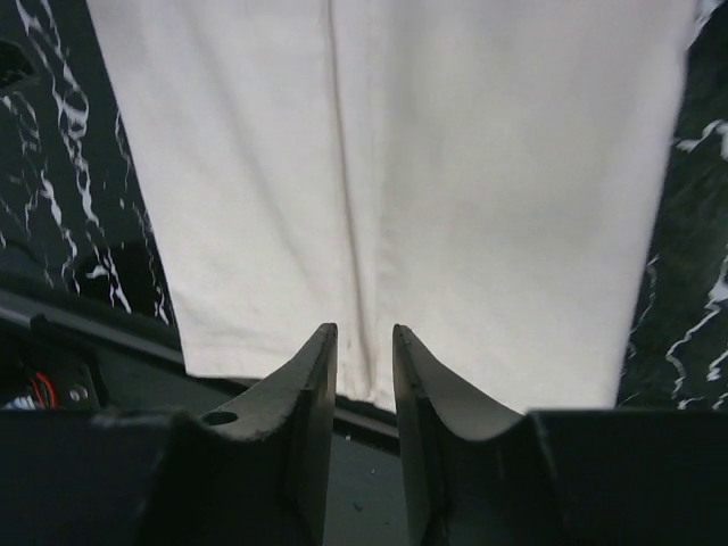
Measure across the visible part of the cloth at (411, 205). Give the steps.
True size ≈ 24.9 cm
Edges: (147, 205), (655, 205)
Apparent size = 655 - 147 = 508 px
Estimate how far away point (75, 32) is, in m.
0.230
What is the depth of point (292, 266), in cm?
23.9
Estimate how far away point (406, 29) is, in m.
0.169
